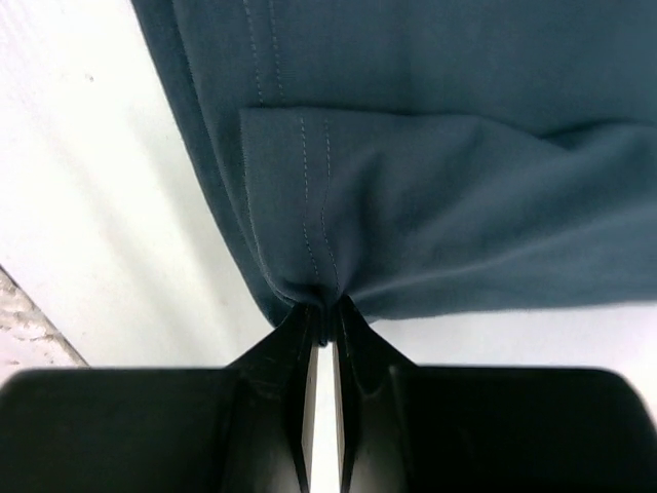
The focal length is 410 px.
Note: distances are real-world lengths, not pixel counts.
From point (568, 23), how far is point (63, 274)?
200 mm

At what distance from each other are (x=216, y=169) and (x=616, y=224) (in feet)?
0.441

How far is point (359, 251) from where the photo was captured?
142 mm

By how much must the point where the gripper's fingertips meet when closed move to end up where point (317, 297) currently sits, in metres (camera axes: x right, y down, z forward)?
(-0.003, -0.003, -0.008)

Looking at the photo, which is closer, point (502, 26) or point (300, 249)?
point (502, 26)

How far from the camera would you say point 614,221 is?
13.2 cm

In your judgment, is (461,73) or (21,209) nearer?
(461,73)

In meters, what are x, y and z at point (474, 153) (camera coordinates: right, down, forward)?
(0.046, -0.028, 0.123)

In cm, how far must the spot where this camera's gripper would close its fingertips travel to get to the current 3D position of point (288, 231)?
3.2

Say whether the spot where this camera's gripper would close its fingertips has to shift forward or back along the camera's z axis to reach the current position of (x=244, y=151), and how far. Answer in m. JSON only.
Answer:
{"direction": "back", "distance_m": 0.024}

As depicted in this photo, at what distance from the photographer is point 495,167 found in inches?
4.88

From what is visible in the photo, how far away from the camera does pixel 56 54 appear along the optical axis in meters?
0.115

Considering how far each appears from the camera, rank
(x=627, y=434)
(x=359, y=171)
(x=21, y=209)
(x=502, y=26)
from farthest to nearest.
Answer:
(x=21, y=209) > (x=359, y=171) > (x=502, y=26) > (x=627, y=434)

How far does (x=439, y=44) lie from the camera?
0.108 metres

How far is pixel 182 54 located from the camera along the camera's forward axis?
113 mm

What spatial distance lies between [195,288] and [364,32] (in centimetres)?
12.0

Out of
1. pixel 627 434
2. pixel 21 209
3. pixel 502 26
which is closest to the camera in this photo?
pixel 627 434

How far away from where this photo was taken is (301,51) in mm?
110

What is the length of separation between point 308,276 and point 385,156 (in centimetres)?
4.8

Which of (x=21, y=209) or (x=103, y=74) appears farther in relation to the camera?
(x=21, y=209)

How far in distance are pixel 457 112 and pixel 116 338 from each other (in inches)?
7.16

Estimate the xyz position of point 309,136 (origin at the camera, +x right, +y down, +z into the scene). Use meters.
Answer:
(-0.005, -0.032, 0.121)

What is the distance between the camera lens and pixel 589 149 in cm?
12.1

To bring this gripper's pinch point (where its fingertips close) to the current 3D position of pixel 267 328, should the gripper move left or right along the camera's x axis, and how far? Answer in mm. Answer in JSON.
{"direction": "left", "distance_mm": 27}

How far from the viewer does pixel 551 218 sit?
13.3cm

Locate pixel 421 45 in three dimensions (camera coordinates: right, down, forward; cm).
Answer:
(2.6, -5.4, 10.8)

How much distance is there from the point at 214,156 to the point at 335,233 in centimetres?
4.7
